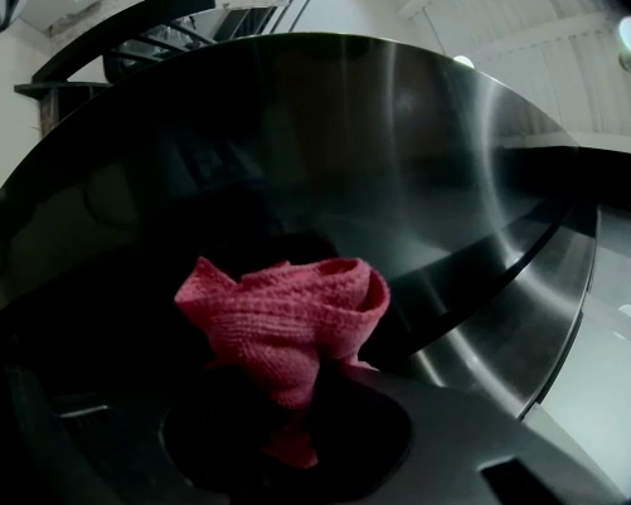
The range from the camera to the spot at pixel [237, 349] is 6.7 cm.
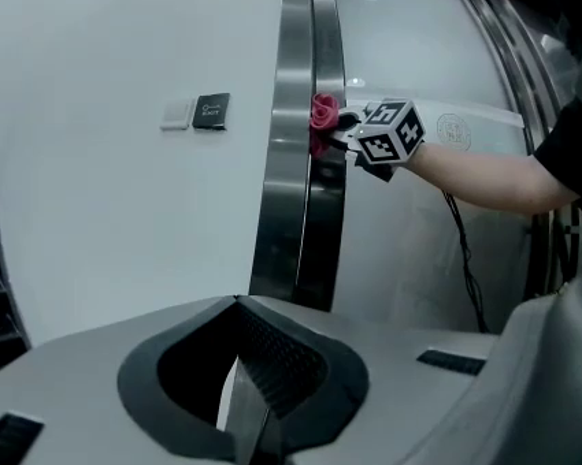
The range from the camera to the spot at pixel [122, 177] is 42.0 cm.
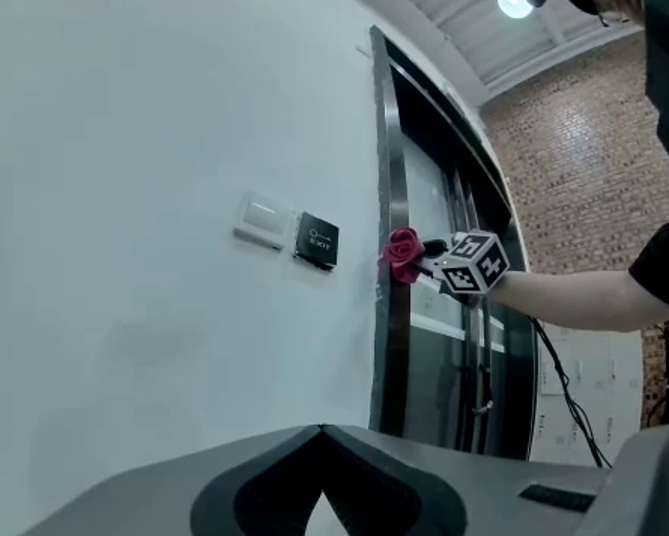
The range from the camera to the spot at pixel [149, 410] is 18.9 cm.
